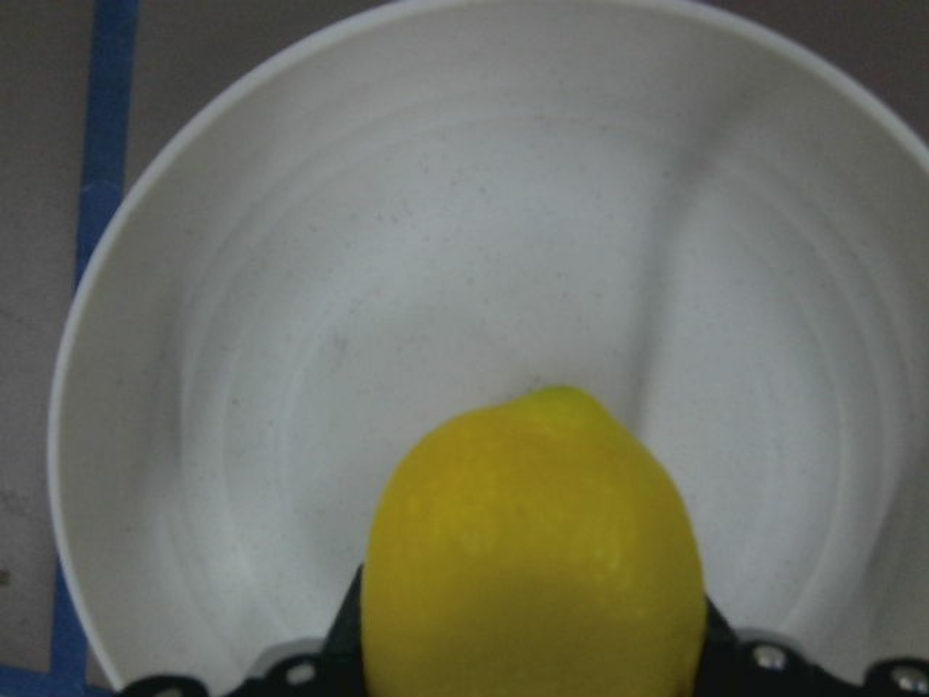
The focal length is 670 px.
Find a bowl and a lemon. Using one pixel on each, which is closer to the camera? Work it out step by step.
Bowl: pixel (456, 206), depth ≈ 14.5 cm
Lemon: pixel (533, 562), depth ≈ 10.7 cm
Comparison: 10.7 < 14.5
Closer to the camera: lemon
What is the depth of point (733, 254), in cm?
14.2
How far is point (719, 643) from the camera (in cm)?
11.3
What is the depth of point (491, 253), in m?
0.15
